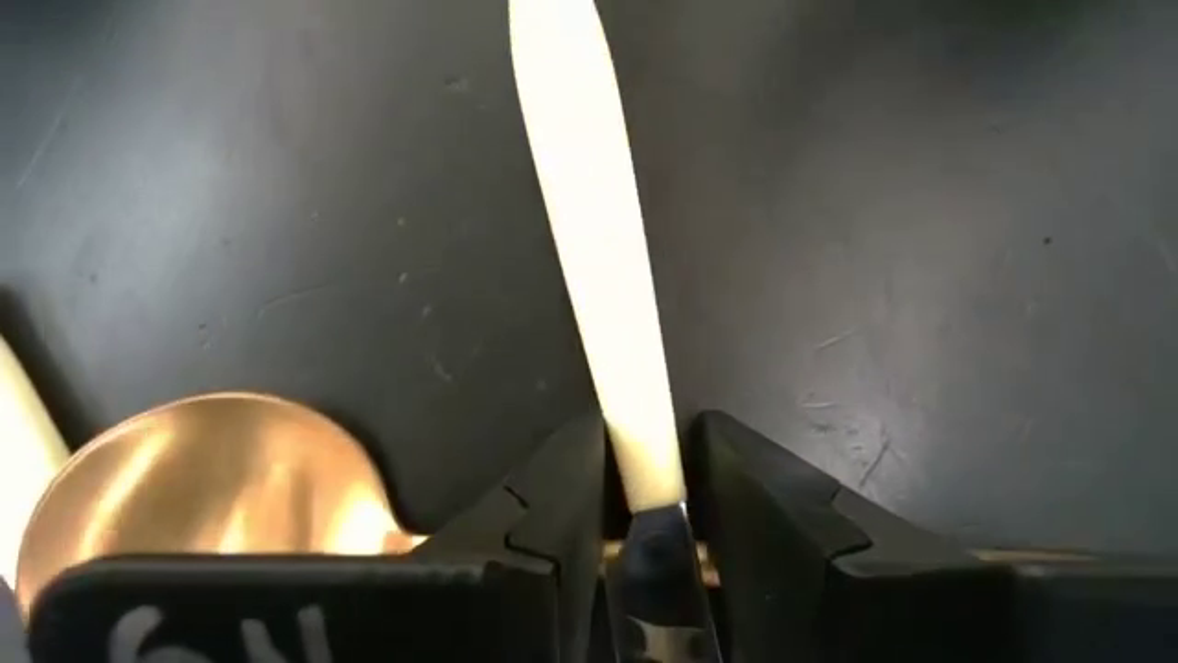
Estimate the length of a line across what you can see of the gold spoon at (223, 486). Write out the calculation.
Physical size ≈ 6.1 cm
Edges: (28, 521), (372, 461)
Apparent size = √((372 − 28)² + (521 − 461)²) = 349 px
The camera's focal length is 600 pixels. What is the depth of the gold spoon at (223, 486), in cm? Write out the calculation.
Depth = focal length × physical size ÷ apparent size = 600 × 6.1 ÷ 349 = 10.5 cm
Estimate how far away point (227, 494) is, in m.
0.105
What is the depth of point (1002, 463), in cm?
10.1
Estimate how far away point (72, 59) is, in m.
0.124
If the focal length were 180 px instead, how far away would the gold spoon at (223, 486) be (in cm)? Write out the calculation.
Depth = focal length × physical size ÷ apparent size = 180 × 6.1 ÷ 349 = 3.1 cm
